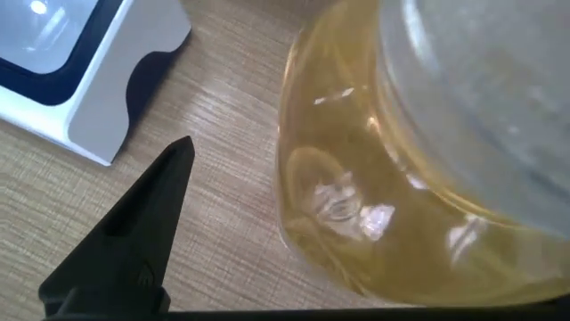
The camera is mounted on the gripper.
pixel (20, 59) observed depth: 13 centimetres
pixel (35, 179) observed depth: 18 centimetres
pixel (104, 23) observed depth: 13 centimetres
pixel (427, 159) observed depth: 20 centimetres
